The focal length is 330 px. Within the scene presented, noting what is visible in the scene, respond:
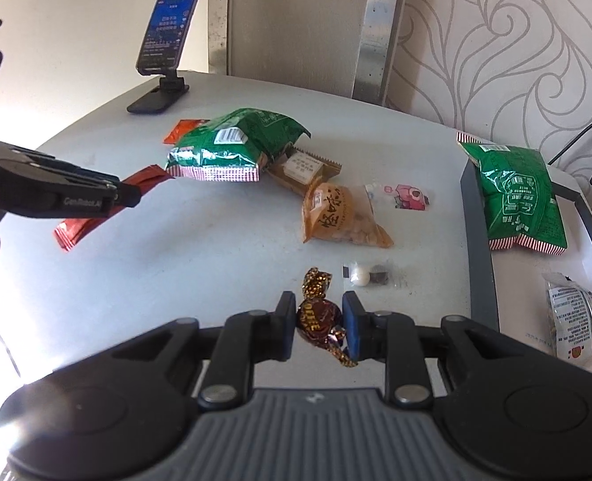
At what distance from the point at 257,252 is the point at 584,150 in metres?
0.665

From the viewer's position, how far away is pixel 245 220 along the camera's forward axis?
0.947 feet

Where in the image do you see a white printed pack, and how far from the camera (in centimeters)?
(578,318), 18.1 centimeters

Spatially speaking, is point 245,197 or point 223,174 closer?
point 223,174

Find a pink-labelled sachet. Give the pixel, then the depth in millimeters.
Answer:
(405,197), 317 millimeters

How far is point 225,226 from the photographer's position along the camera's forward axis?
0.284 meters

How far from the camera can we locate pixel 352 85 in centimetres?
56.1

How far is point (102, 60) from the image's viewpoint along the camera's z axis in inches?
22.15

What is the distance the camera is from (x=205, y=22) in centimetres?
58.1

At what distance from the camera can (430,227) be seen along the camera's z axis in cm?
29.7

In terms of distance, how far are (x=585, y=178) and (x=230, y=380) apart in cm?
76.8

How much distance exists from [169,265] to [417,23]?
1.852 feet

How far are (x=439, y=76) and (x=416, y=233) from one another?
0.411 metres

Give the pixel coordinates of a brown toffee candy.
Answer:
(318, 316)

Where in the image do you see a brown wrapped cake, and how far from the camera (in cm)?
(303, 168), 30.2 cm

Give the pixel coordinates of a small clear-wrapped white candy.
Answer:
(365, 276)

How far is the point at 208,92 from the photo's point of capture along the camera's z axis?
0.496m

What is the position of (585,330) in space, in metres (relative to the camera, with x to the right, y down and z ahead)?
(0.225, 0.077, 0.177)

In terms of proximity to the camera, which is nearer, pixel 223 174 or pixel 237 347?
pixel 237 347

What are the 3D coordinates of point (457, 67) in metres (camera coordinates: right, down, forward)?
(0.296, -0.318, 0.492)

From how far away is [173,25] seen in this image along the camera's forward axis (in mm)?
409

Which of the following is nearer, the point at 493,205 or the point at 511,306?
the point at 511,306

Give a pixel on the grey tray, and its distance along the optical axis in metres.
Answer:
(482, 256), 0.231 metres
